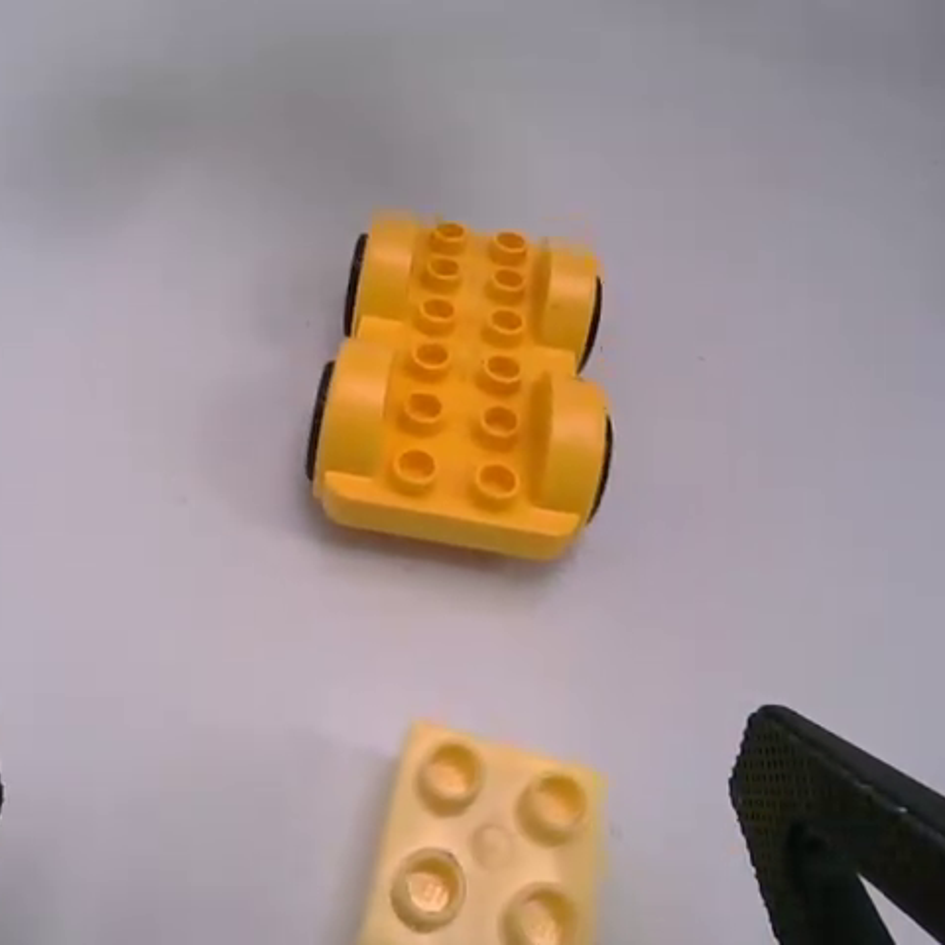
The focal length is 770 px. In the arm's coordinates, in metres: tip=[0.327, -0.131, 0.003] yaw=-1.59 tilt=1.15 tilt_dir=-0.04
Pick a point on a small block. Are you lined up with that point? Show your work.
Small block: at (487, 845)
Spot straight below the gripper: (360, 853)
Offset right in the picture ≈ 0.019 m
Offset up in the picture ≈ -0.004 m
Picture right, in the arm's axes = (cos(yaw), sin(yaw)) = (cos(-1.59), sin(-1.59)) = (-0.019, -1.000)
Picture up, in the arm's axes = (-sin(yaw), cos(yaw)) = (1.000, -0.019)
Move = offset right × picture right + offset up × picture up = 0.019 × (-0.019, -1.000) + (-0.004) × (1.000, -0.019) = (-0.004, -0.019) m
Target = tip + move = (0.327, -0.131) + (-0.004, -0.019) = (0.323, -0.150) m
Distance to move = √((-0.004)² + (-0.019)²) = 0.019 m
Lined up (within 0.02 m)? 0.019 < 0.02, so yes
